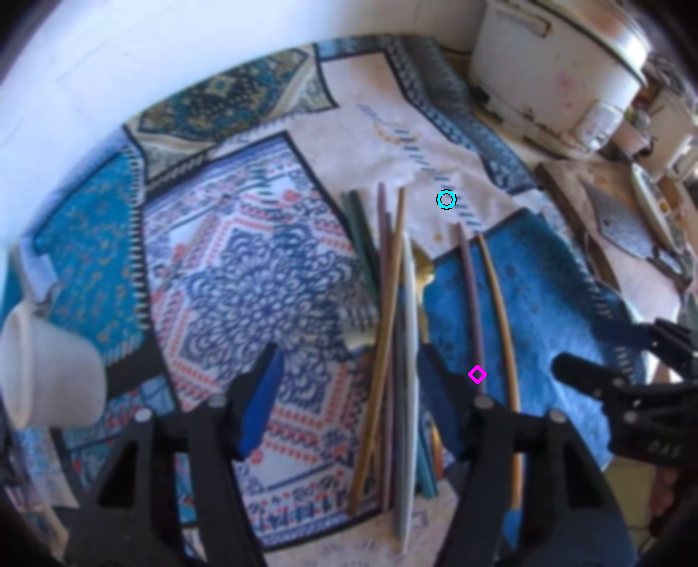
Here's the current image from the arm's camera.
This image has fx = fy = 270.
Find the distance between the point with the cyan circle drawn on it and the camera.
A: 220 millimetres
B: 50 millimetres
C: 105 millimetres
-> A
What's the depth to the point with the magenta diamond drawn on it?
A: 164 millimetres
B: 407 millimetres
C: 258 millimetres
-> A
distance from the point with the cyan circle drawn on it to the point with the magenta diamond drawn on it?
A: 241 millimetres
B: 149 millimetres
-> B
